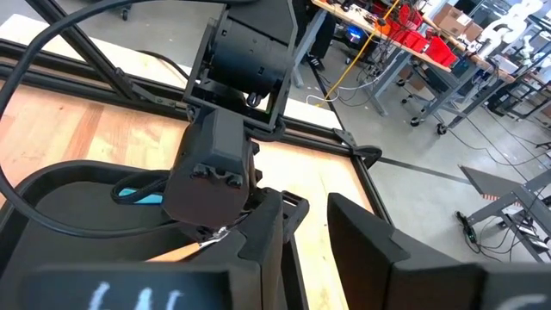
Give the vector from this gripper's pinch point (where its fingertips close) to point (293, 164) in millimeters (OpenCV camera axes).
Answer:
(23, 0, 463)

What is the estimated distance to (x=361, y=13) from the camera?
7.960 ft

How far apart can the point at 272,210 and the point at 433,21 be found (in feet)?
13.177

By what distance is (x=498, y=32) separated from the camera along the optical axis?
8.691 ft

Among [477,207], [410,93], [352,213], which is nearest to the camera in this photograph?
[352,213]

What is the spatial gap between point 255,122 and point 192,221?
89mm

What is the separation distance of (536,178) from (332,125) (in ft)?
7.352

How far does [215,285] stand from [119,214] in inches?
14.85

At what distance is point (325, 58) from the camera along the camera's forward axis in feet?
11.348

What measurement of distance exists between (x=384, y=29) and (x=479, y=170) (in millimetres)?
2123

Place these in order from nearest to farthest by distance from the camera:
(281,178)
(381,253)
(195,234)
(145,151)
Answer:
(381,253)
(195,234)
(145,151)
(281,178)

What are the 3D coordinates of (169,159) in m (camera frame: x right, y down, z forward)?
(-0.171, 0.006, 0.443)

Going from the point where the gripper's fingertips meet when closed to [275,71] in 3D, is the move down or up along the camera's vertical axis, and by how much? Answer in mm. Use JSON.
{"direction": "up", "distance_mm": 86}

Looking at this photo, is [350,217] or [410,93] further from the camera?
[410,93]

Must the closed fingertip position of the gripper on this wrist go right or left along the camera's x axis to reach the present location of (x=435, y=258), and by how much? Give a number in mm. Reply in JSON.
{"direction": "right", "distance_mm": 23}

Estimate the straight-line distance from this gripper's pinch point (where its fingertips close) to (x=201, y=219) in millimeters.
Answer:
115

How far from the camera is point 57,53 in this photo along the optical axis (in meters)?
0.456

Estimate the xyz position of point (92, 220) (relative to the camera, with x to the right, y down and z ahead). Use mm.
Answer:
(-223, 78, 336)

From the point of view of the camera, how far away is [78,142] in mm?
393

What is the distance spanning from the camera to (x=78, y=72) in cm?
45.8

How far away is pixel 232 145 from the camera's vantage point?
0.611 ft

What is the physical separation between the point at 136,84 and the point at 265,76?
1.212 ft

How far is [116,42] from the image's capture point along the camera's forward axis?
75.06 inches

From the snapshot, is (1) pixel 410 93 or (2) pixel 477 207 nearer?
(2) pixel 477 207

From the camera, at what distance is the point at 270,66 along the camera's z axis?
0.724 ft

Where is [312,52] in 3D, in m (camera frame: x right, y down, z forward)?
(0.363, -1.062, 2.850)

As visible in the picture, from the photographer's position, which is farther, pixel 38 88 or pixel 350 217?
pixel 38 88
